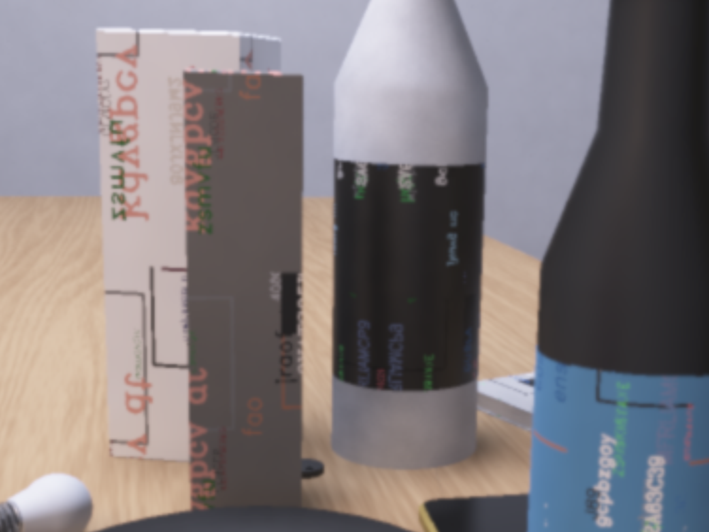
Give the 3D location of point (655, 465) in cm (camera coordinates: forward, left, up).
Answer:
(29.3, -8.0, -5.3)

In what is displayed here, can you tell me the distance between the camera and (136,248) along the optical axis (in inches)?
21.83

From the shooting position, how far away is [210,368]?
0.480 meters

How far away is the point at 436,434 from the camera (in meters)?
0.556

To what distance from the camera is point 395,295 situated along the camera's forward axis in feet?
1.781

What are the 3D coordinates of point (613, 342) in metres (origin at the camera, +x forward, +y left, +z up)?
(0.291, -0.068, -0.020)

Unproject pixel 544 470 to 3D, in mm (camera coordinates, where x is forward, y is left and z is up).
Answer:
(314, -53, -58)

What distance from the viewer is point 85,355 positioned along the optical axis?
0.782 meters

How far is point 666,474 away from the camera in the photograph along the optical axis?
0.293 metres

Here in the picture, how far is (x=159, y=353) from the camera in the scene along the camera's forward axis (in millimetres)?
561

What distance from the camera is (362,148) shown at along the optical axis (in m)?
0.539

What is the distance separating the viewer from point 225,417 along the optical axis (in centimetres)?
48.4
